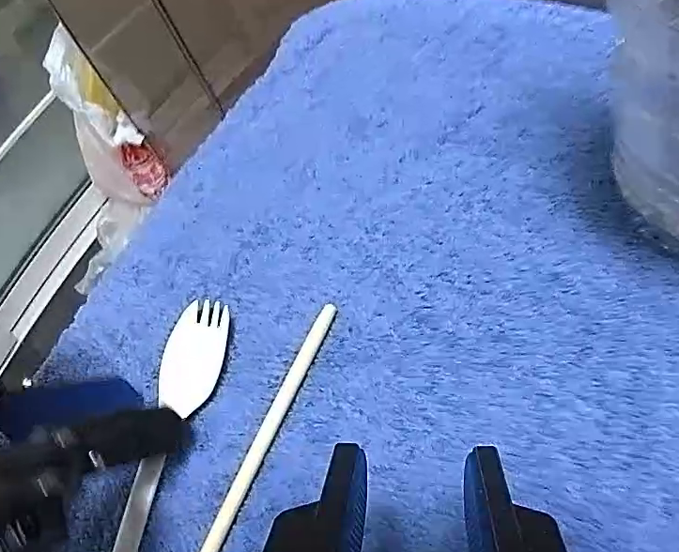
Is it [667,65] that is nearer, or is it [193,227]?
[667,65]

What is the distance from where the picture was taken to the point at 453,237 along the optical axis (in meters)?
0.212

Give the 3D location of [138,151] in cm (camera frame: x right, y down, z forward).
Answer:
(-32.6, -20.1, 88.2)

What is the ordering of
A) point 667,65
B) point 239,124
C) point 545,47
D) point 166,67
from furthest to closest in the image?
point 166,67
point 239,124
point 545,47
point 667,65

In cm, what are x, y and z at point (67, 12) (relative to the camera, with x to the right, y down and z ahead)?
(-36.4, -34.4, 64.3)

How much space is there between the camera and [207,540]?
0.176m

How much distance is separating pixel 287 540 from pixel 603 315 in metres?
0.135

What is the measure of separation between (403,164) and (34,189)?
3.241 ft

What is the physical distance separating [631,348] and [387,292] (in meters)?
0.088

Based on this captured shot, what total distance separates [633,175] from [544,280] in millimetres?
48

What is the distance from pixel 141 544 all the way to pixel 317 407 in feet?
0.276

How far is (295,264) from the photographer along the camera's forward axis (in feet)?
0.752

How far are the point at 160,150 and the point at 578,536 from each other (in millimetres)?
850

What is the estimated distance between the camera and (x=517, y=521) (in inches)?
3.46

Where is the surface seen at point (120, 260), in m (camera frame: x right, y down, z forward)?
(-0.107, -0.009, 0.268)

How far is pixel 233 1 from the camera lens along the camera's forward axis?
0.450m

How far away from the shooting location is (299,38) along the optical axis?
320 millimetres

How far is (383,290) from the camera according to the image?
20.9 cm

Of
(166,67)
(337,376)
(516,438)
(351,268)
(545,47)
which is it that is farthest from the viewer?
(166,67)

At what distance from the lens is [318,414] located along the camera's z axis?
0.629ft

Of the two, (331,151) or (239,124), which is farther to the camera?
(239,124)

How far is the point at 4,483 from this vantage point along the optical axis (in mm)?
119

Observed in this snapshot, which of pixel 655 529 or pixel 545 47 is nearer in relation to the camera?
pixel 655 529
